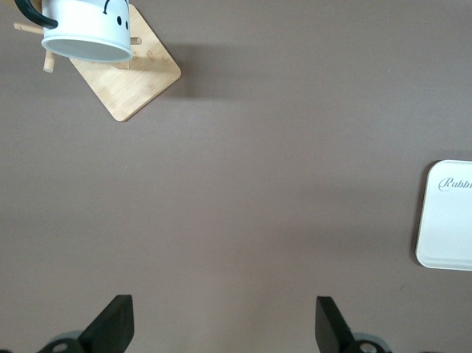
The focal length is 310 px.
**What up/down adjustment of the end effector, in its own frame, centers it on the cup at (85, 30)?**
up: 8.7 in

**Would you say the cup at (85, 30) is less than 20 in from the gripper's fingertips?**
yes

